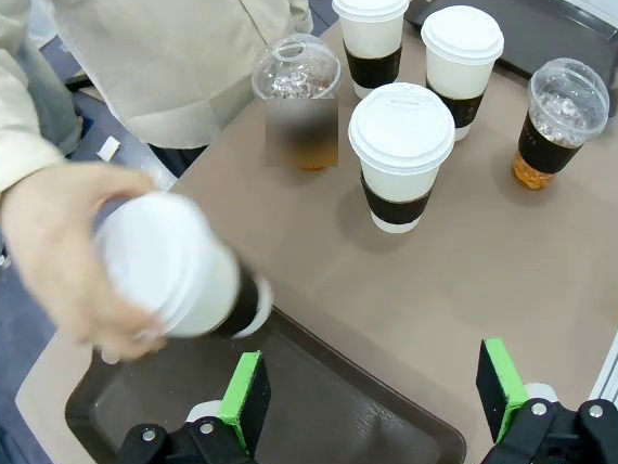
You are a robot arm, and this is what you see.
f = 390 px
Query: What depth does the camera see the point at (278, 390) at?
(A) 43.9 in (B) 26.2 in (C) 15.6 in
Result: C
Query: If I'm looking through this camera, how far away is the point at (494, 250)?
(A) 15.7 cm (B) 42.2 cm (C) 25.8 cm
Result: B
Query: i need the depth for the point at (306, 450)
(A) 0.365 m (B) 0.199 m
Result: A
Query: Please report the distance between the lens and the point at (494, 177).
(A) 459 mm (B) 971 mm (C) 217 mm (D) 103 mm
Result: A
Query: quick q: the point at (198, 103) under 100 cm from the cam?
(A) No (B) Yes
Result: B
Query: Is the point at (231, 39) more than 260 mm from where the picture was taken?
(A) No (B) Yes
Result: B
